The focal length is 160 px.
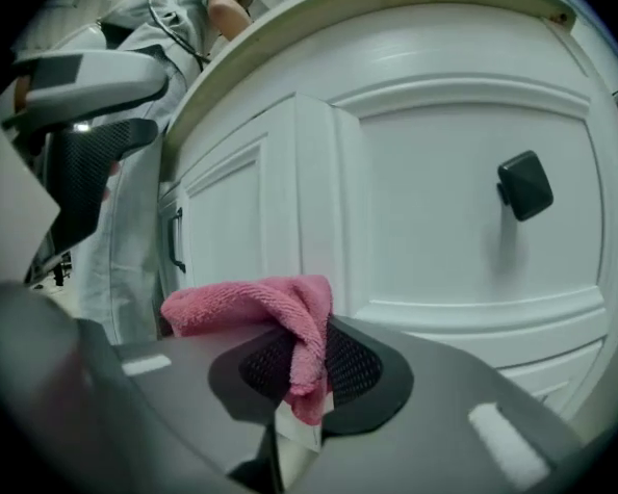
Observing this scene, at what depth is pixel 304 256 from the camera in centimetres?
11.3

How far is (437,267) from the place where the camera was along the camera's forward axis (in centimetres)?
7.4

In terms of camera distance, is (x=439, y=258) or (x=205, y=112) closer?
(x=439, y=258)

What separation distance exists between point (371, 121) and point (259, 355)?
15.0 centimetres

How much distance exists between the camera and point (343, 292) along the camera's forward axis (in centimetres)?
10.0

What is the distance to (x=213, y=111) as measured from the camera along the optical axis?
0.175 metres

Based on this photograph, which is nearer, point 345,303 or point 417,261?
point 417,261

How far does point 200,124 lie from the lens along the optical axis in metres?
0.201

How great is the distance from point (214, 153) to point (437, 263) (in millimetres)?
259

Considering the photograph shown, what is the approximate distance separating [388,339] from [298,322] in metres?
0.051

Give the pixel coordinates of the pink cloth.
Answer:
[267, 309]

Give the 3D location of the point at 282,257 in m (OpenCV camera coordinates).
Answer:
(-0.021, 0.008, 0.124)

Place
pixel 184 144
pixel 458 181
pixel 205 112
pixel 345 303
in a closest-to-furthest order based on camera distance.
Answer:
pixel 458 181 → pixel 345 303 → pixel 205 112 → pixel 184 144

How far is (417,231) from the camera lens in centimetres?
7.8

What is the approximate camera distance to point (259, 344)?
7.1 centimetres

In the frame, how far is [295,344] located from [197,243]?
0.219 meters

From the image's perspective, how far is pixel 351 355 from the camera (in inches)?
2.89

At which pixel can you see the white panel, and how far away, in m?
[449,215], 0.068 m

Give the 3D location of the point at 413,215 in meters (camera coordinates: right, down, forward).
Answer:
(0.060, -0.017, 0.078)
